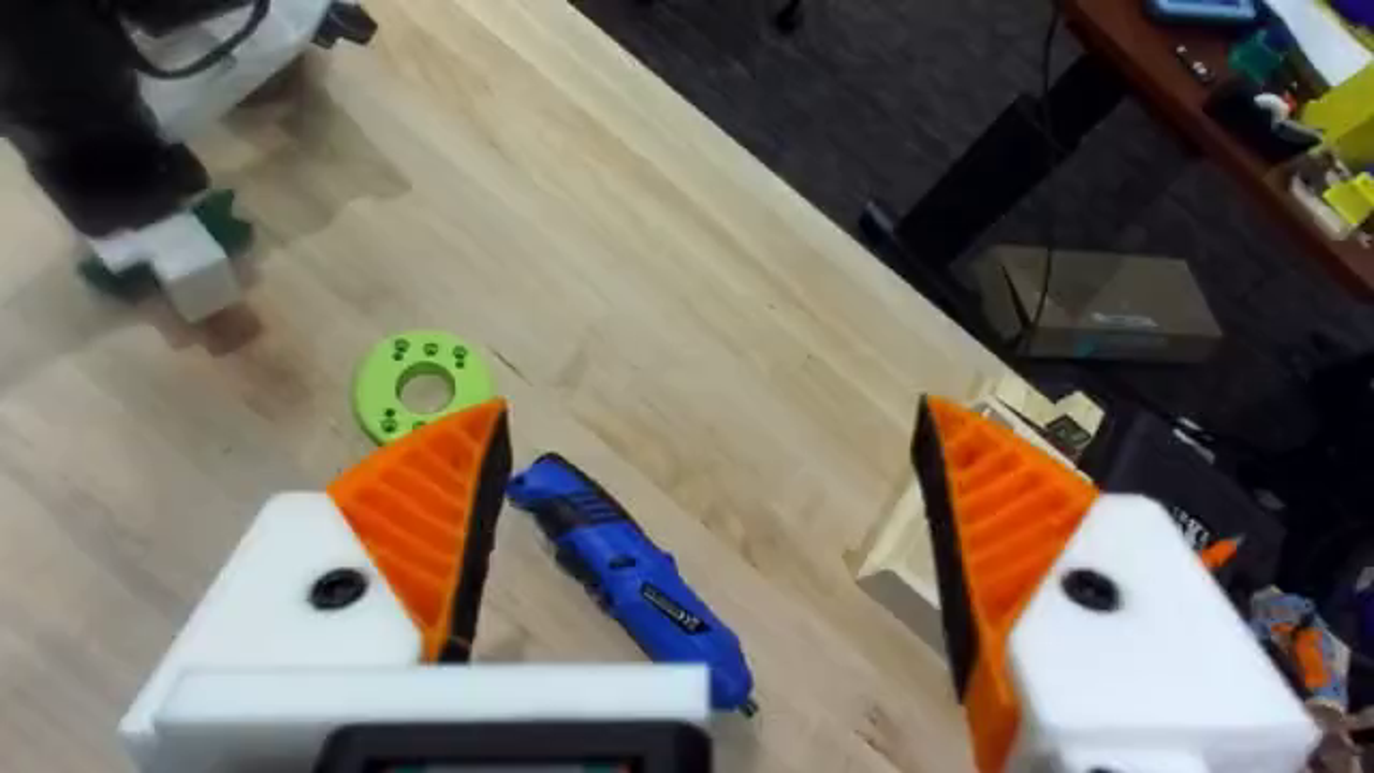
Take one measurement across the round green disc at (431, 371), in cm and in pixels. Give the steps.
Physical span ~ 8.5 cm
Edge pixels: (354, 404), (476, 352)
Span in the image = sqrt((476 - 354)**2 + (404 - 352)**2) = 133 px
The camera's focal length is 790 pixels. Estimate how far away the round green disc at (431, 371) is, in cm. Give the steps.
Depth = focal length * physical span / span in the image = 790 * 8.5 / 133 = 50.5 cm
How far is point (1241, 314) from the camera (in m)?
2.278
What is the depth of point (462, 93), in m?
0.657
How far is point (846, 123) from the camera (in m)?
2.098
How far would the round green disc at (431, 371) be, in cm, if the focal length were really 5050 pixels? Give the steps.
Depth = focal length * physical span / span in the image = 5050 * 8.5 / 133 = 322.7 cm
